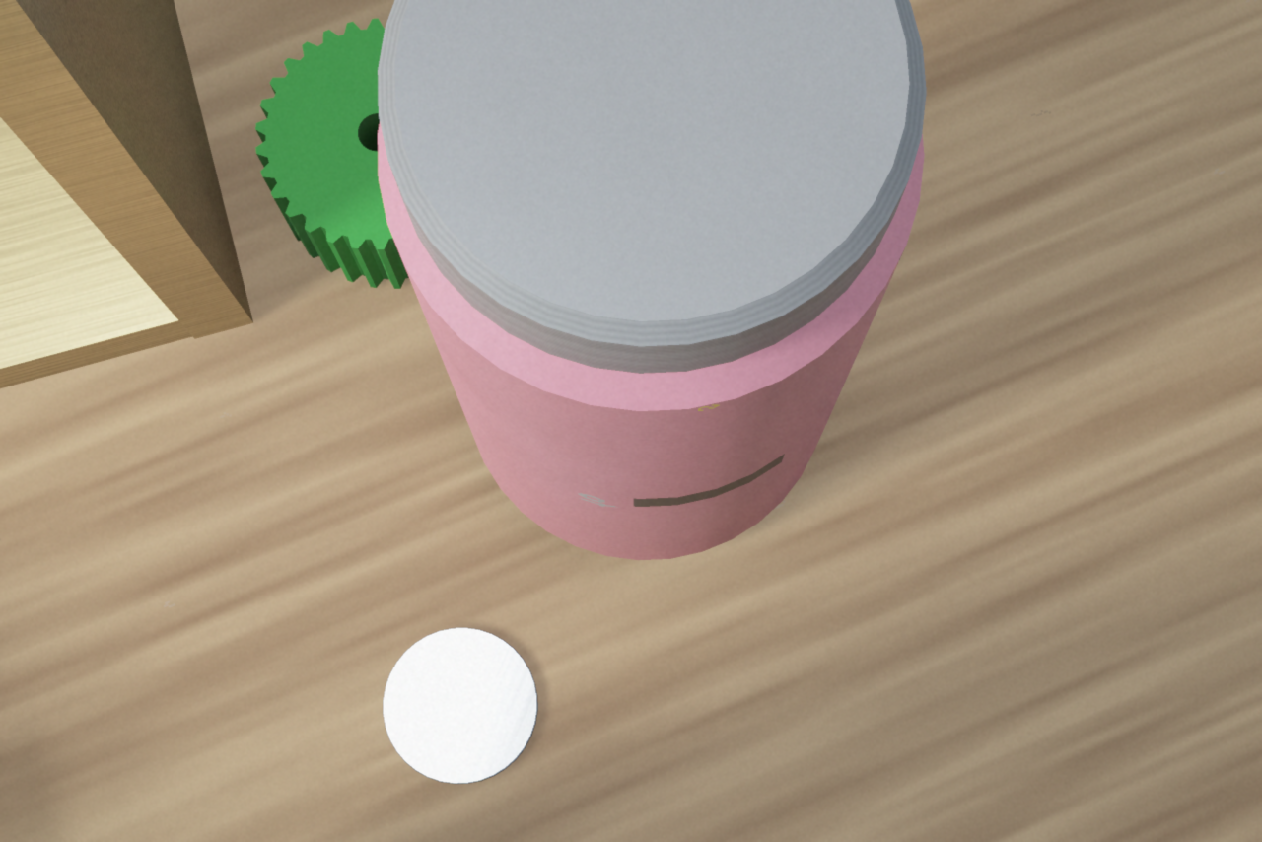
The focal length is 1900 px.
Q1. What's nearer the camera in this picture, the surface at [302, 638] or the surface at [595, 245]? Answer in JSON.
A1. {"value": "surface at [595, 245]"}

Q2. For this image, determine the depth of the surface at [601, 377]. (in inches) Answer in JSON.
A2. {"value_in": 8}

Q3. How far off is the coin located at [459, 705] from the jar located at [650, 240] in inches? Answer in JSON.
A3. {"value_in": 6}

Q4. Pick the nearer of the jar located at [650, 240] and the coin located at [459, 705]. Answer in JSON.
A4. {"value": "jar"}

Q5. Could you check if the surface at [202, 163] is closer to the camera than 5in? Answer in JSON.
A5. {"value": false}

Q6. which is deeper the surface at [509, 456] or the surface at [507, 395]
Answer in JSON.
A6. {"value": "surface at [509, 456]"}

Q7. Using depth, how far is the surface at [202, 163] from the surface at [595, 245] in inches? Answer in JSON.
A7. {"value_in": 6}

